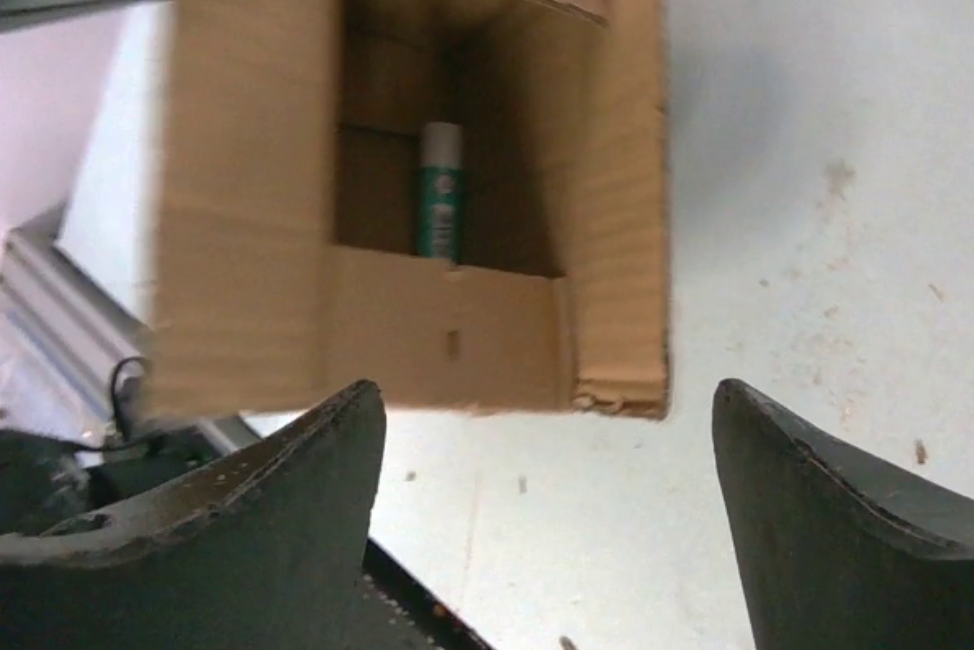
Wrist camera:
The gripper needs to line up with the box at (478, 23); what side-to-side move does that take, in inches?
1.1 inches left
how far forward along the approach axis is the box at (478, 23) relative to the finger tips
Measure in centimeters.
19.0 centimeters
